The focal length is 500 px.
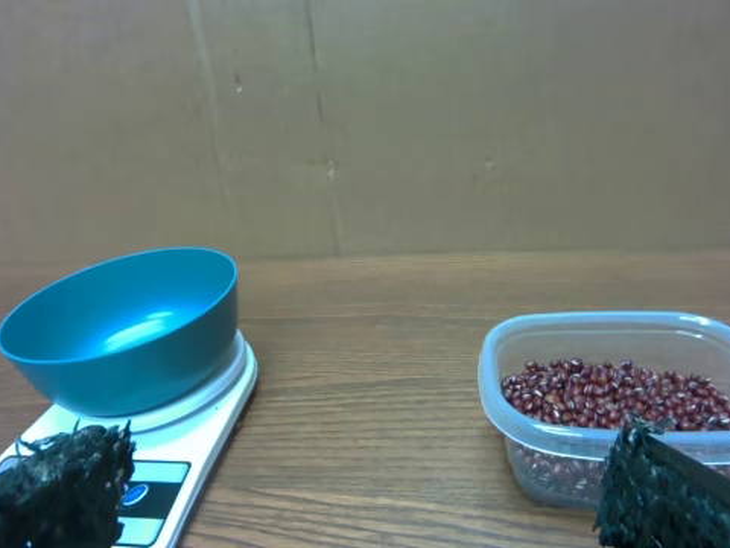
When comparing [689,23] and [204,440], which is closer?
[204,440]

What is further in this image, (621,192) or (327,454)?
(621,192)

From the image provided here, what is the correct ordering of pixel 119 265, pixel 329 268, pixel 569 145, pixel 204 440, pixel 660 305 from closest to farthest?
pixel 204 440 < pixel 119 265 < pixel 660 305 < pixel 569 145 < pixel 329 268

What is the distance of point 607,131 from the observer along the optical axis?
1.753 feet

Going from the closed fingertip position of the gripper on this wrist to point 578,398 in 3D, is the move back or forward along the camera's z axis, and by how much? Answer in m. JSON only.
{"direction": "forward", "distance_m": 0.203}

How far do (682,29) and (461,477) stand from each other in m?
0.482

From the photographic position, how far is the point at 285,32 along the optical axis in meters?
0.551

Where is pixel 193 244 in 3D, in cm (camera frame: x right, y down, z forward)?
(-23.7, -4.1, 68.8)

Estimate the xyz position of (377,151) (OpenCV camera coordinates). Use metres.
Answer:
(0.016, -0.146, 0.590)

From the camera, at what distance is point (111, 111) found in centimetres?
62.6

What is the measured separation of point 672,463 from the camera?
0.253ft

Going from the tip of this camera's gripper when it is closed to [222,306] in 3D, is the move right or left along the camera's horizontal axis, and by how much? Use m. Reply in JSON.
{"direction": "left", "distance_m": 0.100}

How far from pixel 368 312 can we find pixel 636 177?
0.339 meters

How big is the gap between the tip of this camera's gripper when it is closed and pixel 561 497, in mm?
226

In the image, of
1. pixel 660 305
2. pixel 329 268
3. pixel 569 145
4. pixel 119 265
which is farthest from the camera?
pixel 329 268

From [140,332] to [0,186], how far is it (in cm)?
45.4

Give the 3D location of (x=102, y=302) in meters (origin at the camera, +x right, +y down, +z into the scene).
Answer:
(-0.226, 0.024, 0.428)

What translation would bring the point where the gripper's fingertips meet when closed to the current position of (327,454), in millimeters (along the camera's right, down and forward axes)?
(-27, 91, 248)

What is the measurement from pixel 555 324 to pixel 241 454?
23.7 cm

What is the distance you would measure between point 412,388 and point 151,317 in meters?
0.240

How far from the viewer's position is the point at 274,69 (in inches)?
22.45

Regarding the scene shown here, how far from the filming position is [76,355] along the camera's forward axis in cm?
40.4

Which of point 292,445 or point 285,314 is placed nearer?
point 292,445

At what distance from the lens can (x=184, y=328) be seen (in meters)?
0.320

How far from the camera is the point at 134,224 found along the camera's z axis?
0.691 metres

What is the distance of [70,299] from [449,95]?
42.7cm

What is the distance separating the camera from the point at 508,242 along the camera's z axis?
608mm
